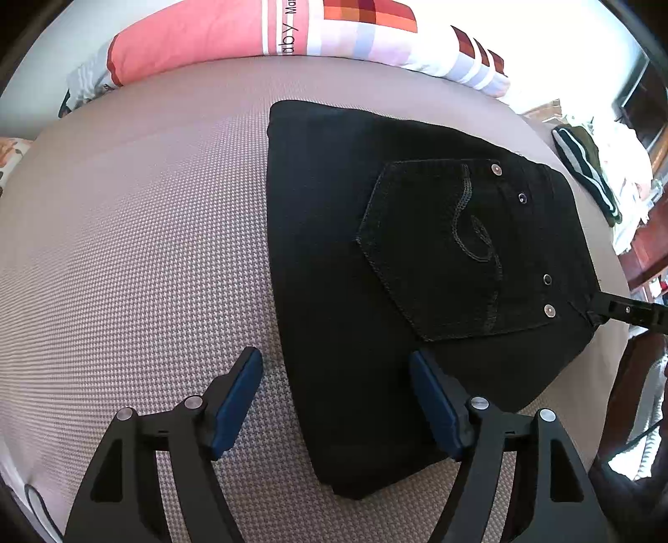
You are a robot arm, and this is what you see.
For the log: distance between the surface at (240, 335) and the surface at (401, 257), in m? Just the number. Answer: 0.095
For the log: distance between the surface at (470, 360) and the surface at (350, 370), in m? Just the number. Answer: 0.067
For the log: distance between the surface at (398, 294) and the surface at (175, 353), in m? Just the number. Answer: 0.121
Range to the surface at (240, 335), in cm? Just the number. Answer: 12.5
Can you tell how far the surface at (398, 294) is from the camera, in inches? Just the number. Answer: 5.1
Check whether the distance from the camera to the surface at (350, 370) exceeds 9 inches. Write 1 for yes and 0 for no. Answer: 0
